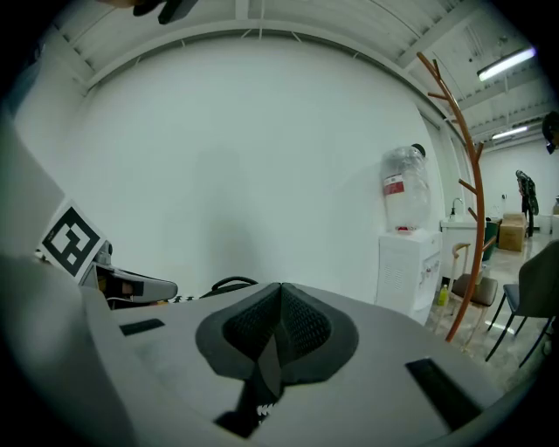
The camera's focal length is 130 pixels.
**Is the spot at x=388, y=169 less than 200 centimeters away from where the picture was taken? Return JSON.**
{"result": true}

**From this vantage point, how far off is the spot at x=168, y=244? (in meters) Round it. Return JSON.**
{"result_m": 0.54}

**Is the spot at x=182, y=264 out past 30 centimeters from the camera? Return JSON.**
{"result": true}

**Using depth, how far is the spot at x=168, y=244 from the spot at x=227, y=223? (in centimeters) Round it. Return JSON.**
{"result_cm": 34}

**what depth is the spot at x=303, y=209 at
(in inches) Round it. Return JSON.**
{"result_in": 26}

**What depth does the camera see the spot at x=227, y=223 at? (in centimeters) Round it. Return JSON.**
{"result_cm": 60}

